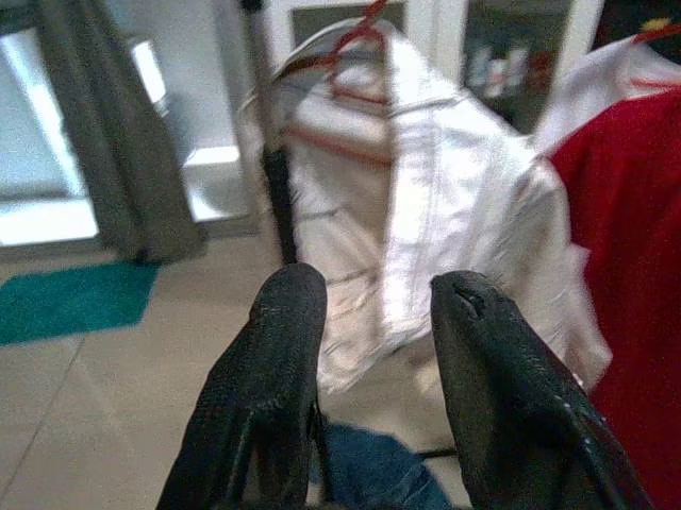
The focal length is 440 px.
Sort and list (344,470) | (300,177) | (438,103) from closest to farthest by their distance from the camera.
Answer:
1. (438,103)
2. (300,177)
3. (344,470)

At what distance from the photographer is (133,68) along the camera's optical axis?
1.110m

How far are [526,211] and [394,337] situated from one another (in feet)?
0.498

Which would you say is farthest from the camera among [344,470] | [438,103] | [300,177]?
[344,470]

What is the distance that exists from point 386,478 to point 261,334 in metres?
0.875

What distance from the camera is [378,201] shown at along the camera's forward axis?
45.3 centimetres

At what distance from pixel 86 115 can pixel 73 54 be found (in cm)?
14.9

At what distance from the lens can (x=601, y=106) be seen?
1.616 ft

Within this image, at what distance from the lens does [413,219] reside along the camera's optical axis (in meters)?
0.360

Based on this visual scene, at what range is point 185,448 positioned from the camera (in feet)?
0.189

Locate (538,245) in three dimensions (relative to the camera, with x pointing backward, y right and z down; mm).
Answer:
(-369, 167, -10)

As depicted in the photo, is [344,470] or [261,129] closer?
[261,129]

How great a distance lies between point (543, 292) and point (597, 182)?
107 millimetres

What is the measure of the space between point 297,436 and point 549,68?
3.761 ft

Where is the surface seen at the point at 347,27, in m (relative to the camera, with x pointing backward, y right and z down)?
(-0.384, 0.003, -0.207)

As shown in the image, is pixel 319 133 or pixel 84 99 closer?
pixel 319 133

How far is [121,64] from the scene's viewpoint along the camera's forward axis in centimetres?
109.3

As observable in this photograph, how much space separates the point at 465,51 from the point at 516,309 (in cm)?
105.8

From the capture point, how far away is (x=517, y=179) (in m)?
0.335

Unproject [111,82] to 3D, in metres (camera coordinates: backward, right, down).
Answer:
(-1.098, -0.597, -0.452)

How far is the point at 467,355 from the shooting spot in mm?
75

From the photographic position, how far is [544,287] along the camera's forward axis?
0.391 metres

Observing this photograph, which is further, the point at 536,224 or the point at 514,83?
the point at 514,83
